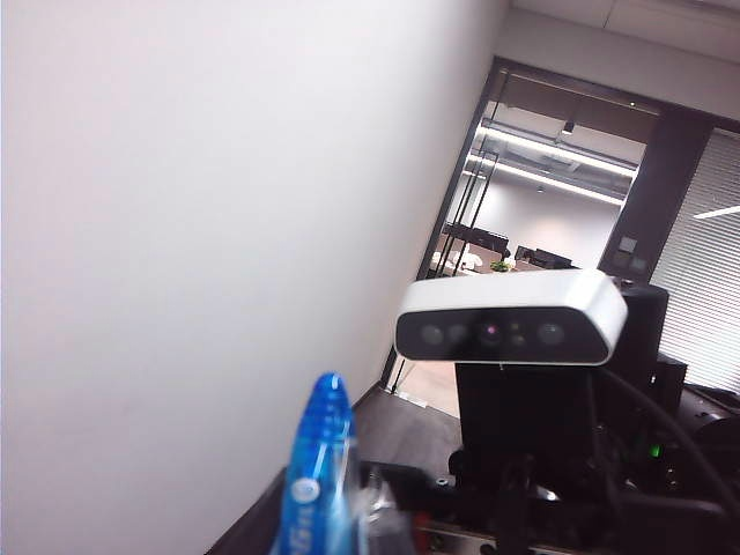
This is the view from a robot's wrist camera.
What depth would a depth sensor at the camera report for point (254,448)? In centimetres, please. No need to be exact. 160 cm
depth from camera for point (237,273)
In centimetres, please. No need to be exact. 115 cm
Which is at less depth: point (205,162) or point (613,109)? point (205,162)
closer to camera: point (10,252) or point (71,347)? point (10,252)
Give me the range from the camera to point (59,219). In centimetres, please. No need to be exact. 68 cm
